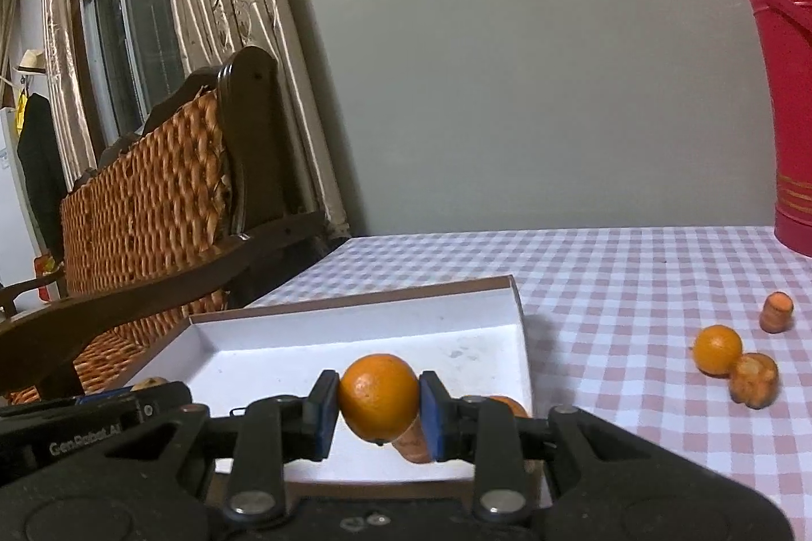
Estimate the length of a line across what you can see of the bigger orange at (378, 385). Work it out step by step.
Real size ~ 2.9 cm
Endpoints: (378, 354), (378, 442)
Size in the image = 442 - 354 = 88 px
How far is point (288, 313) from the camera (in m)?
0.390
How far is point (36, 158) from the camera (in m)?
1.616
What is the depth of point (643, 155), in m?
0.471
